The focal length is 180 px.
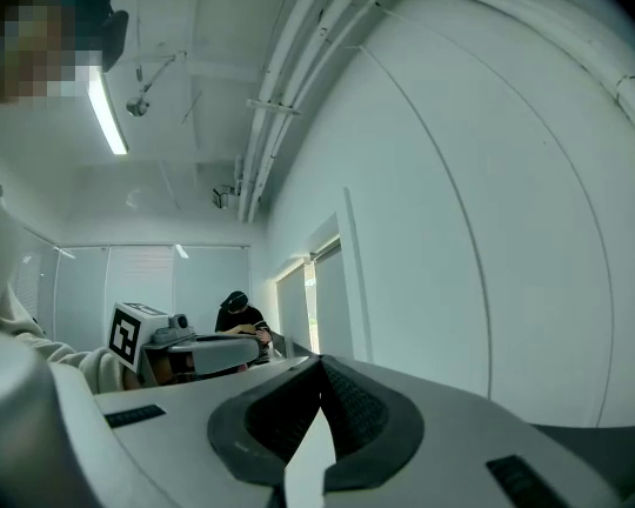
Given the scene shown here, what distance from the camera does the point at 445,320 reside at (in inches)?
16.62

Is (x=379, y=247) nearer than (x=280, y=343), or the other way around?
(x=379, y=247)

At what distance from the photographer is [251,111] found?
5.919ft

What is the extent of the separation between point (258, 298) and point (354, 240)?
2163mm

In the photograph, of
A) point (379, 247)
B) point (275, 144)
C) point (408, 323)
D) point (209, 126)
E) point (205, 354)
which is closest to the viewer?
point (205, 354)

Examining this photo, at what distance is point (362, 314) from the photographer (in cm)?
71.2

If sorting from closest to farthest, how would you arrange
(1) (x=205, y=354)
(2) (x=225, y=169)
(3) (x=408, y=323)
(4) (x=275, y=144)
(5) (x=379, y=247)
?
(1) (x=205, y=354) → (3) (x=408, y=323) → (5) (x=379, y=247) → (4) (x=275, y=144) → (2) (x=225, y=169)

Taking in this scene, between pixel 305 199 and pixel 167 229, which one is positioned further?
pixel 167 229

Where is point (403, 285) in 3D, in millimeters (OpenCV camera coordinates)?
(299, 105, 569)

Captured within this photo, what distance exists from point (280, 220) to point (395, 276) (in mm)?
1684

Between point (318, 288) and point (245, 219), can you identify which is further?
point (245, 219)

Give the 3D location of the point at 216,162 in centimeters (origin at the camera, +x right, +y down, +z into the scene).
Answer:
(-159.8, -147.8, 250.6)

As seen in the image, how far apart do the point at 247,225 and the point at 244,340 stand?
2.882 meters

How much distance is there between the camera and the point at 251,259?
2674mm

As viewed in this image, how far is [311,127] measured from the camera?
4.584 feet

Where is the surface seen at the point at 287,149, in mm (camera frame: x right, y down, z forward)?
(-358, -1245, 1973)

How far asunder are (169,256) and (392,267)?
2872 mm

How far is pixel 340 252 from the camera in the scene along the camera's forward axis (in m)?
1.205

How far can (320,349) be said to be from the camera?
136.6 cm

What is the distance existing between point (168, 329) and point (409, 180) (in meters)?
0.739

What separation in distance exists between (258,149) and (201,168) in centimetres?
163.2

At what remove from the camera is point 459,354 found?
0.364 meters

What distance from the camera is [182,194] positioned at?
244.4cm
